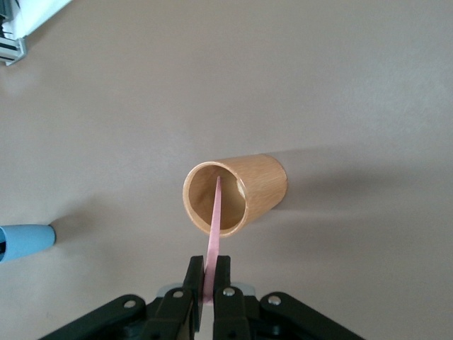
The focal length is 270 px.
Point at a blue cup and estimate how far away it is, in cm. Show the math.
Position in the image: (29, 241)
Edges: (27, 224), (27, 255)
Apparent size = 255 - 224 = 31 px
Actual size: about 6.9 cm
Distance = focal length * actual size / apparent size = 270 * 6.9 / 31 = 60.1 cm
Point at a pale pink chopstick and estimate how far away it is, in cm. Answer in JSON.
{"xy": [214, 219], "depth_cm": 22.5}
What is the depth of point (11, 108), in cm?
69.6
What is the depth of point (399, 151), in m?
0.310
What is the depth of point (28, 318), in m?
0.796
